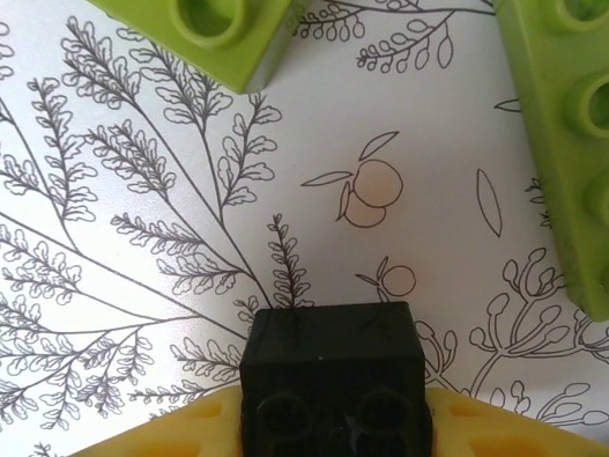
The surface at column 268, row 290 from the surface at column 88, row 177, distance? 0.041 m.
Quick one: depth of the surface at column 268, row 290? 0.093 m.
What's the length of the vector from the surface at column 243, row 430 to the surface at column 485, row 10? 0.083 m.
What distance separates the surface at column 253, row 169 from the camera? 0.085 m.
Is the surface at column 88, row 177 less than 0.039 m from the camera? Nope.
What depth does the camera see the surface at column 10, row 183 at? 0.089 m.
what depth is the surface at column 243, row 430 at 0.079 m.
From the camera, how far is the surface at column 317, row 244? 0.089 m.
